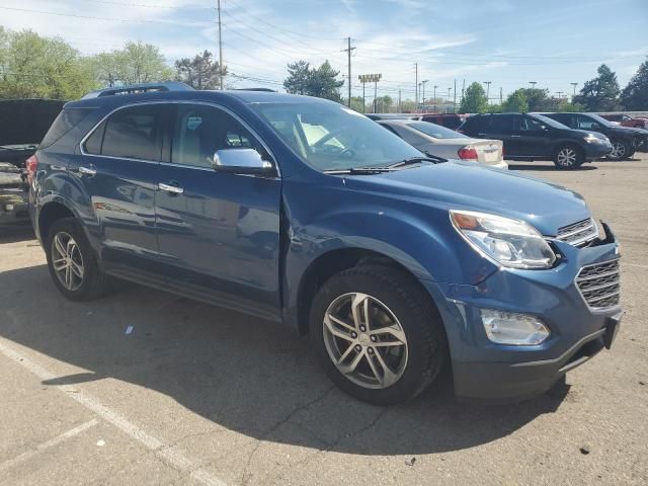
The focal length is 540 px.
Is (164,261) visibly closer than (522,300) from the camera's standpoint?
No

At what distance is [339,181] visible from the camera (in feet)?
10.2

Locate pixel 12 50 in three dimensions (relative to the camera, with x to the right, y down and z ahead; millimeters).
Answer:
(-35352, -21901, 61062)

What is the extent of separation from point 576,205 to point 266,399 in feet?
7.05

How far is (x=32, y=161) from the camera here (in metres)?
5.09

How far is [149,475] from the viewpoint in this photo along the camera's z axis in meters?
2.50

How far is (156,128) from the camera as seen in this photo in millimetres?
4062

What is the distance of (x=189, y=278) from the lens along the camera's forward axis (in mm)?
3830

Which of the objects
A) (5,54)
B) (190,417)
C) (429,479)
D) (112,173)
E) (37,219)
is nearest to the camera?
(429,479)

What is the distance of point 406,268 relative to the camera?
282 centimetres

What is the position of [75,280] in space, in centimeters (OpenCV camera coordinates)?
(-226, 34, 488)

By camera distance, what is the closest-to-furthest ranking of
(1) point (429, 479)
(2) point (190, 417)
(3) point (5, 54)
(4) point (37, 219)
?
(1) point (429, 479)
(2) point (190, 417)
(4) point (37, 219)
(3) point (5, 54)

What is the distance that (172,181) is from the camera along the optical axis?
3.80 metres

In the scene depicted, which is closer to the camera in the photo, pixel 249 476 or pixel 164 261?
pixel 249 476

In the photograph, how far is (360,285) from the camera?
9.58 feet

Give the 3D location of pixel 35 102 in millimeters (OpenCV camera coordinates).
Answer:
(-4461, -2172, 8328)

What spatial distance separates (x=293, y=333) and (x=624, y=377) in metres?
2.26

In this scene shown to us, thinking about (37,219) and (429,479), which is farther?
(37,219)

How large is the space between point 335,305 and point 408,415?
725 millimetres

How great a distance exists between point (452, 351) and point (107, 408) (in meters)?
1.97

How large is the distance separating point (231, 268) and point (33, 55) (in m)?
69.4

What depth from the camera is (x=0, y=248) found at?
722cm

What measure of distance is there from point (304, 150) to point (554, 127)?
14.8 m
